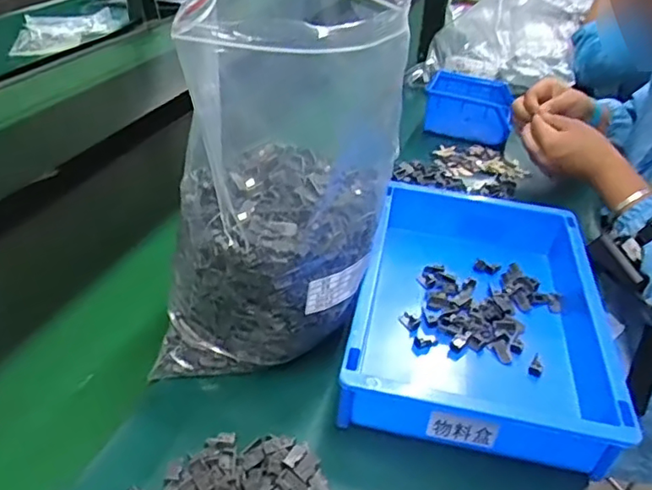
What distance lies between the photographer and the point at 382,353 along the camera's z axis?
1.756 ft

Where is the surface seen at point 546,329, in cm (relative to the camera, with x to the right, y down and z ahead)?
(21.0, 8.1, 56.4)

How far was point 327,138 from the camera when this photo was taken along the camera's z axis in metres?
0.51

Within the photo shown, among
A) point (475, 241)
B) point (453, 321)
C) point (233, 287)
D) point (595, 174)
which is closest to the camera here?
point (233, 287)

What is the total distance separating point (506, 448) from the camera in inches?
17.31

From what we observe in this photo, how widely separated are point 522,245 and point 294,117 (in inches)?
11.72

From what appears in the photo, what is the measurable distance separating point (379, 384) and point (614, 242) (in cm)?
40.2

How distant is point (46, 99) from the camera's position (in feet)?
3.11

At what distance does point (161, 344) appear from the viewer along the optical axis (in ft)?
1.67

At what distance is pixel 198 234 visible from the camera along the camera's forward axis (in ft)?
1.45

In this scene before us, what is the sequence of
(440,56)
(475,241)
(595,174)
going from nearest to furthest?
(475,241), (595,174), (440,56)

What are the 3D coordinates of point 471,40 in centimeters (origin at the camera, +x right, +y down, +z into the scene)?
(25.6, -36.0, 104.5)

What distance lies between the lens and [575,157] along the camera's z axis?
73.1cm

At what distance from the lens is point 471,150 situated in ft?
3.02

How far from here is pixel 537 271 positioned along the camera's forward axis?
63.4cm

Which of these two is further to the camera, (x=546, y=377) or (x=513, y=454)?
(x=546, y=377)

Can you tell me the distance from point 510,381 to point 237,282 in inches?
9.98

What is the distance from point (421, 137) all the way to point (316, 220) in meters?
0.51

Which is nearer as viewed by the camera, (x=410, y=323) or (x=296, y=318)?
(x=296, y=318)

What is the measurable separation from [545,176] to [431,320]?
33.9 centimetres

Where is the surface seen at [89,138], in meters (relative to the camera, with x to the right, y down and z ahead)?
(-0.377, -0.169, 0.948)

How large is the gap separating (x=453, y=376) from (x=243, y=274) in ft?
0.69

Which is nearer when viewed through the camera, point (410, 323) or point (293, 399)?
point (293, 399)
